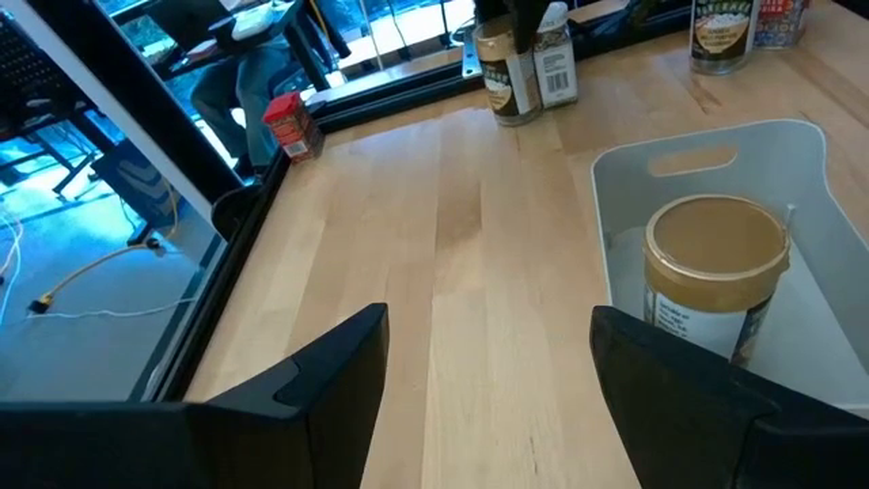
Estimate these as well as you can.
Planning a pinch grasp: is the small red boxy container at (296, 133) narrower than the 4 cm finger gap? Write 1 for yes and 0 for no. 0
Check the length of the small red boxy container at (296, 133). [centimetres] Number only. 10
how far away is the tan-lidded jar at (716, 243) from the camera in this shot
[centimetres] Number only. 20
